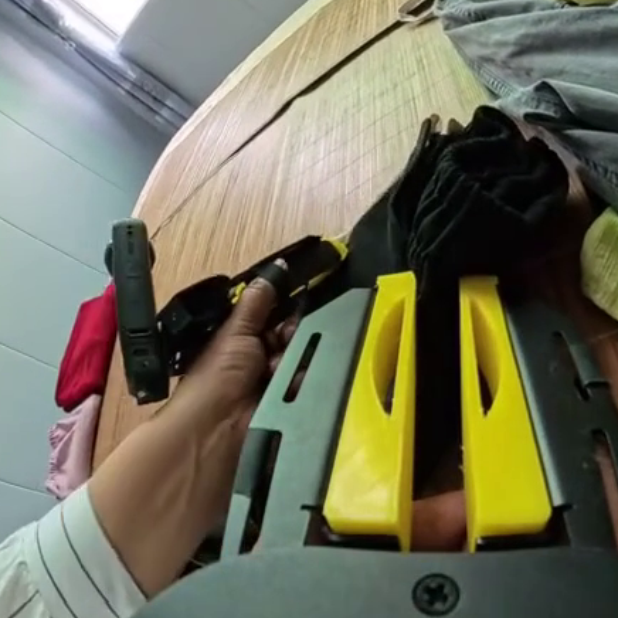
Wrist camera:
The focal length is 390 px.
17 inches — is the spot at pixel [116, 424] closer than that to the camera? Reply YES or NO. NO
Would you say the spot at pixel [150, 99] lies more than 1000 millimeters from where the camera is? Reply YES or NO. YES
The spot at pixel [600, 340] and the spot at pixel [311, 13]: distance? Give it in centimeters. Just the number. 140.1
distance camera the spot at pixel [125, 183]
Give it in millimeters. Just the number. 2360
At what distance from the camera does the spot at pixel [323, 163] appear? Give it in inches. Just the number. 21.4
